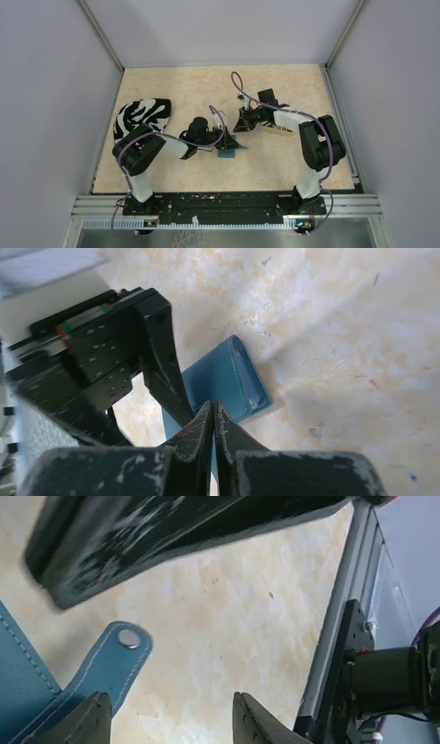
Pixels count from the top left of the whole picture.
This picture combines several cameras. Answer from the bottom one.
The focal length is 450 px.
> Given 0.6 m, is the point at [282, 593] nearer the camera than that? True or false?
True
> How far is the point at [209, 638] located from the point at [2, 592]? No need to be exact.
A string stretched from the point at [209, 638] to the point at [2, 592] would measure 14 cm.
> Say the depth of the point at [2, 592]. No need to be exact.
In this image, the depth of the point at [2, 592] is roughly 16 cm.
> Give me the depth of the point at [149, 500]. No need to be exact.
The estimated depth of the point at [149, 500] from the camera is 9 cm.
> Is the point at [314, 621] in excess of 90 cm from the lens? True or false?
False
